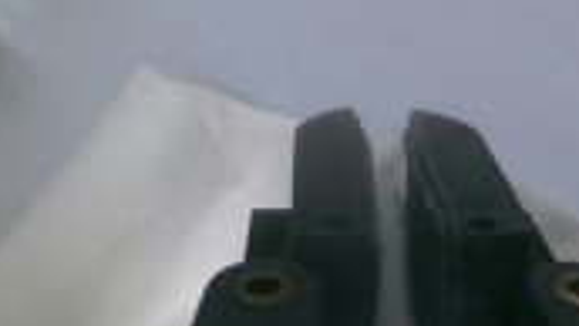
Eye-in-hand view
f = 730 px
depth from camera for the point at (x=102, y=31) about 29.1 centimetres
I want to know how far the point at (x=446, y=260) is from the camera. about 8.1 centimetres
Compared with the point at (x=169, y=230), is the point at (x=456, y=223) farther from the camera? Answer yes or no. no
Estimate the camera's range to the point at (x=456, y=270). about 8.0 centimetres
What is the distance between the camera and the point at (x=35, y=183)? about 25.4 centimetres
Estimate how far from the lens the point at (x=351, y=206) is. about 8.5 centimetres
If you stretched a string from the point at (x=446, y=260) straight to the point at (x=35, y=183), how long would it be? about 20.2 centimetres
